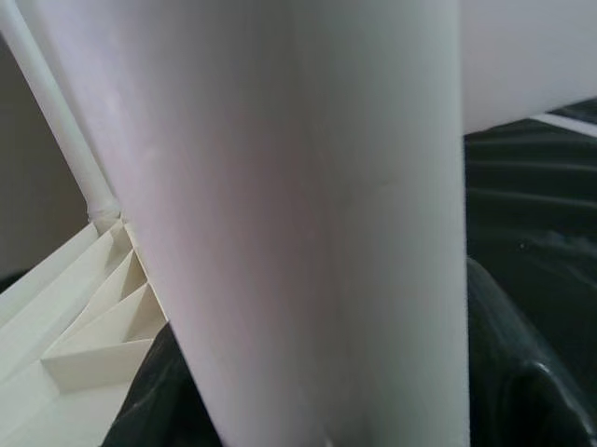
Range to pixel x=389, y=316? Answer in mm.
approximately 55 mm
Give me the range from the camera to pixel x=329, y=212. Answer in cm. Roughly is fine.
approximately 5 cm
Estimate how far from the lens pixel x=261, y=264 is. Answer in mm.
approximately 52 mm
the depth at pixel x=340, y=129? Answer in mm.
approximately 47 mm
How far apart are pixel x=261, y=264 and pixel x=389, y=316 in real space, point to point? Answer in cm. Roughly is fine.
approximately 2 cm
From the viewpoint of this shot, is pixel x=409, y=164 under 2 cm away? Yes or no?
no
